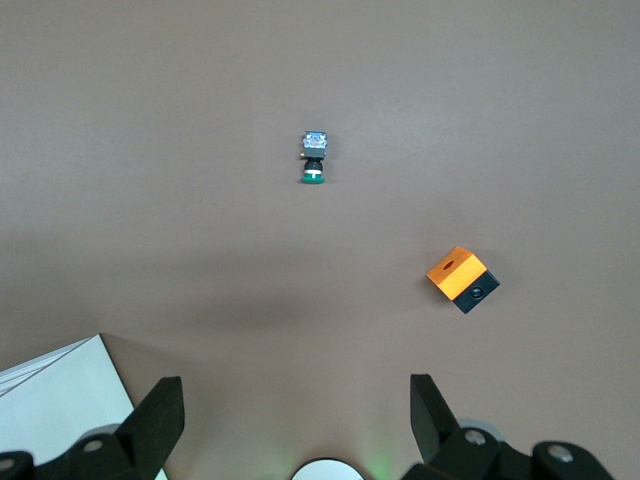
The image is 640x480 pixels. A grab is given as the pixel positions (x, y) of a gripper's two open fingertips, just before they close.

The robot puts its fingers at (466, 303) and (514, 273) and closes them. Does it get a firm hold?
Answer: No

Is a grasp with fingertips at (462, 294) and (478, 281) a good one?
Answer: No

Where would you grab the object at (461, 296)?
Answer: [[441, 299], [484, 260]]

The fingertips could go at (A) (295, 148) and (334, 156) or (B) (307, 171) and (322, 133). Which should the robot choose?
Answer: A

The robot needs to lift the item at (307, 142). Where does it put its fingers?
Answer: [[298, 157], [331, 158]]

